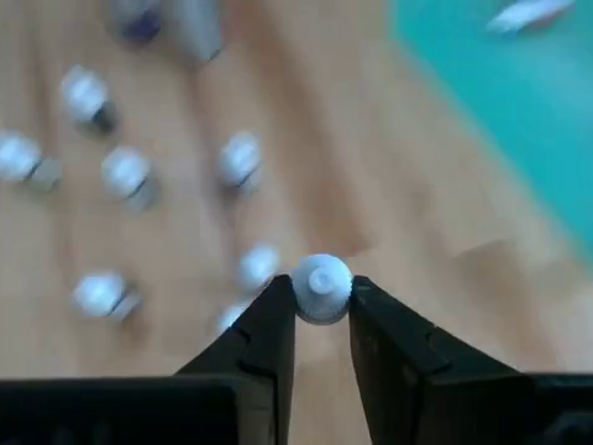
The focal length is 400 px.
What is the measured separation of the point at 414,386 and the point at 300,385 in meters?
0.172

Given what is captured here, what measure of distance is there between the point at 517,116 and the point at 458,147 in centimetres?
5.1

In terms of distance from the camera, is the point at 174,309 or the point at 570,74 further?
the point at 570,74

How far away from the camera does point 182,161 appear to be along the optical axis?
0.861 feet

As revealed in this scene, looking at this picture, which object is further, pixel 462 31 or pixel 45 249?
pixel 462 31

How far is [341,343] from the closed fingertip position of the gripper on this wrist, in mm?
130

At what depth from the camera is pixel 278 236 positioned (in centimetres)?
24.8

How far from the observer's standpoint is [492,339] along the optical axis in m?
0.232

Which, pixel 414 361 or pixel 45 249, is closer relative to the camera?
pixel 414 361

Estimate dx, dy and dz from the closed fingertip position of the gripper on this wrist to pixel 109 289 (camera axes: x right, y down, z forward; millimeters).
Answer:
(-104, 16, 94)

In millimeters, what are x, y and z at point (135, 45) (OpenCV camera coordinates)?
(-120, -131, 291)

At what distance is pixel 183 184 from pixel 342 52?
15.3 centimetres

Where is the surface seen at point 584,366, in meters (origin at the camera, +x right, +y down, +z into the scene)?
(0.162, 0.081, 0.229)

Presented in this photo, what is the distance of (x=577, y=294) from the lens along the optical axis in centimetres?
24.2

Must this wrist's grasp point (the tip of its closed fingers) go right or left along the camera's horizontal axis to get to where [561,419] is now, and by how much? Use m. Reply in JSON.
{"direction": "right", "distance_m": 0.017}

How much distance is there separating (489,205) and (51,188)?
0.283 metres

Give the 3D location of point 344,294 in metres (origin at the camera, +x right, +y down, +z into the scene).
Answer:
(0.011, 0.017, 0.094)

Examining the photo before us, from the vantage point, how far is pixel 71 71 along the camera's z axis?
0.283 metres

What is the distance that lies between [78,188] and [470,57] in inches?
11.46

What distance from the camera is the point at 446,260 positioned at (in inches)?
9.72

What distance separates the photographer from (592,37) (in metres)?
0.308

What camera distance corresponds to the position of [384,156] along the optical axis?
0.269m

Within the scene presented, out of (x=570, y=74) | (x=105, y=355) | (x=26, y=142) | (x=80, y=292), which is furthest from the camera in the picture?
(x=570, y=74)

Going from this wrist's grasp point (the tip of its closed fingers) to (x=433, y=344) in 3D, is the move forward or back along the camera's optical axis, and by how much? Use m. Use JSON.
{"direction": "back", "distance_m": 0.042}

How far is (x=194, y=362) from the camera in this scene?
0.062 meters

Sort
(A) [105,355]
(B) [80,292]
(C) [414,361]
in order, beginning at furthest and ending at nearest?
(A) [105,355] > (B) [80,292] > (C) [414,361]

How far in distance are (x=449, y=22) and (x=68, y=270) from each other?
0.321 m
